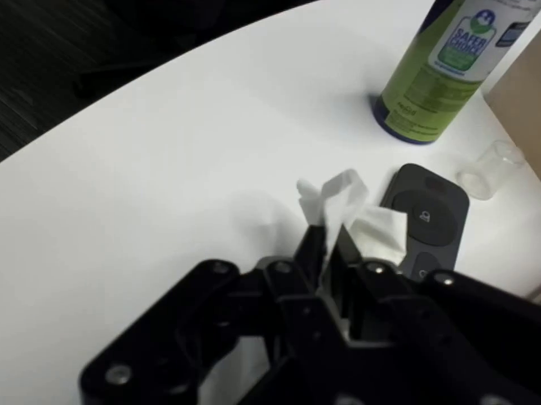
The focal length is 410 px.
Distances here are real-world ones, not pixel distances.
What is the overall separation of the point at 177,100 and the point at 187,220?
3.64 inches

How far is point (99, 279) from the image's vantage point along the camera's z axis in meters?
0.178

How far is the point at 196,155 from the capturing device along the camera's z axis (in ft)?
0.779

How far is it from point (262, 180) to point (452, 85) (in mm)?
129

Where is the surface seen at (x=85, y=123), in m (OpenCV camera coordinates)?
(-0.105, -0.045, 0.229)

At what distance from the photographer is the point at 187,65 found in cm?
28.5

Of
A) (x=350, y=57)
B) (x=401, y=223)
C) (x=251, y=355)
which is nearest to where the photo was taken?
(x=251, y=355)

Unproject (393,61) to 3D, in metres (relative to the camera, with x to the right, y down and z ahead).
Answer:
(0.102, -0.119, 0.355)

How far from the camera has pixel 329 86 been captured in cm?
31.1

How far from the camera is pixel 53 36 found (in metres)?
1.392

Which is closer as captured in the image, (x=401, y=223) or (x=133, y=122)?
(x=401, y=223)

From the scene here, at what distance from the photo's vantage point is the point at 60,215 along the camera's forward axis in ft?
0.628

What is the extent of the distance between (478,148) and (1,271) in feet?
1.019

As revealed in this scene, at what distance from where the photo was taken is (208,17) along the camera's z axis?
83.8 cm

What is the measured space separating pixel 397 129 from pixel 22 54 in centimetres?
141.9

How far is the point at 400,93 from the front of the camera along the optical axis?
0.913 feet

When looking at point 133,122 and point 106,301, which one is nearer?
point 106,301

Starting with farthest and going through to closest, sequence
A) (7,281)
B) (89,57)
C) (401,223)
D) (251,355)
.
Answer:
(89,57)
(401,223)
(7,281)
(251,355)

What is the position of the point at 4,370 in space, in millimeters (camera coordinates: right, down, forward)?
(-99, 63, 148)

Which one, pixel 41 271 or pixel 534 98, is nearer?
pixel 41 271

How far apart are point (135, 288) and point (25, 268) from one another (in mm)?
47

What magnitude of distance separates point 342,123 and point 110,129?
15.3 cm

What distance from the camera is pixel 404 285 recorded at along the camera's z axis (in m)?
0.121
